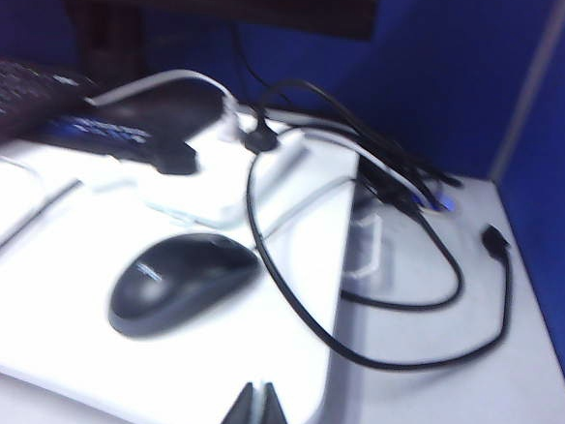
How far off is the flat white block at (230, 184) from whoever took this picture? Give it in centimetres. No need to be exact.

39

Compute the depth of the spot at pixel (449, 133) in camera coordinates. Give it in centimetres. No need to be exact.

61

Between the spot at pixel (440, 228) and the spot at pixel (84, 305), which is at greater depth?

spot at pixel (440, 228)

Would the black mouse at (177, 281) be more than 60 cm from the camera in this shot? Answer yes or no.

no

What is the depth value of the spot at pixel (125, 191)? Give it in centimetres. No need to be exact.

42

